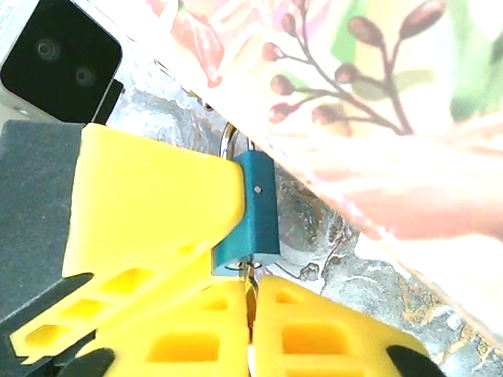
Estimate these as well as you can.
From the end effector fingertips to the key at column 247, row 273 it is 0.7 cm.
